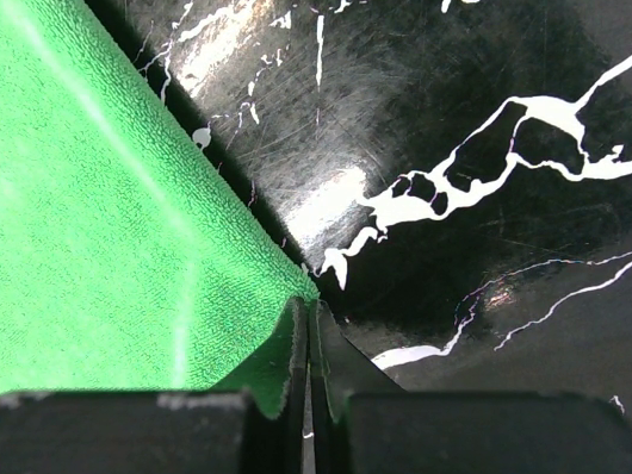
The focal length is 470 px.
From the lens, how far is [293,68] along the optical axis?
0.130m

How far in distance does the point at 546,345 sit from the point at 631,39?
82mm

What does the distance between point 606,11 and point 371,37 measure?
5.4cm

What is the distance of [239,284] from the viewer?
15.2cm

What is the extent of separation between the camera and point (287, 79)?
0.132 metres

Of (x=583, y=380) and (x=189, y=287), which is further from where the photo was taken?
(x=189, y=287)

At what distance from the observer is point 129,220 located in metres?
0.156

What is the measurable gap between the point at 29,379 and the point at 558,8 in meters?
0.227

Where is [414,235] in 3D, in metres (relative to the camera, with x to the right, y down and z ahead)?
(0.029, 0.000, 0.136)

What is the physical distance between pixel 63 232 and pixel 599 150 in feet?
0.556

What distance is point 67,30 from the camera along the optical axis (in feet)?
0.442

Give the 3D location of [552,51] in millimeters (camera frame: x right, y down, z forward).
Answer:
(57, -45, 113)

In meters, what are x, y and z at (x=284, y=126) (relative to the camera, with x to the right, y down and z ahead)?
(-0.009, -0.032, 0.136)

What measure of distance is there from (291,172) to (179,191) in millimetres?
35

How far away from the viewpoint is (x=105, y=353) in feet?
0.592

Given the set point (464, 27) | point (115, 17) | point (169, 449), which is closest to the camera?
point (169, 449)

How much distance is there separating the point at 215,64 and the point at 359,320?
0.293ft

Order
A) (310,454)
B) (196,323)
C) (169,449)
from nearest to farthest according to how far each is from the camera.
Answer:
(169,449), (310,454), (196,323)

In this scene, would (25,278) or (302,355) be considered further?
(25,278)

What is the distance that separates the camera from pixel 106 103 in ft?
0.458

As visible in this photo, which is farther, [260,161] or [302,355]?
[260,161]

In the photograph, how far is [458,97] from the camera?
12.2 cm

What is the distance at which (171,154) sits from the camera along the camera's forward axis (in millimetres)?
141
